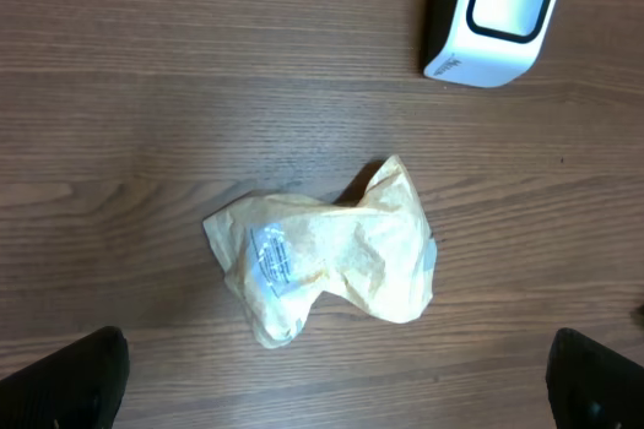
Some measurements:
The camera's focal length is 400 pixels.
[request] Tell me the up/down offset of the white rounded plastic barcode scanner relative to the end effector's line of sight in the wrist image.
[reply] 58 millimeters up
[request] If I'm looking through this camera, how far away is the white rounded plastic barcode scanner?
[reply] 329 millimeters
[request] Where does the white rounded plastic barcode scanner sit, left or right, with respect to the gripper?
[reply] Right
